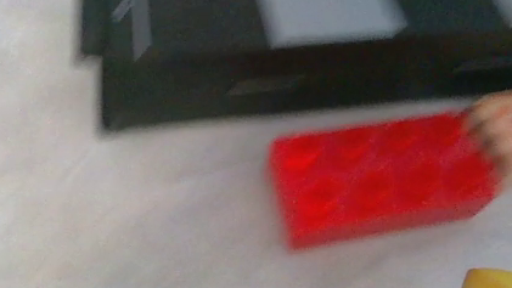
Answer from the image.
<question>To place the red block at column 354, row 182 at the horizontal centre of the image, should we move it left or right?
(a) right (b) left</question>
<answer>(b) left</answer>
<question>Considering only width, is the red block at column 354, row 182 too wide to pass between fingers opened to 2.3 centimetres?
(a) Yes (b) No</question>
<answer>(a) Yes</answer>
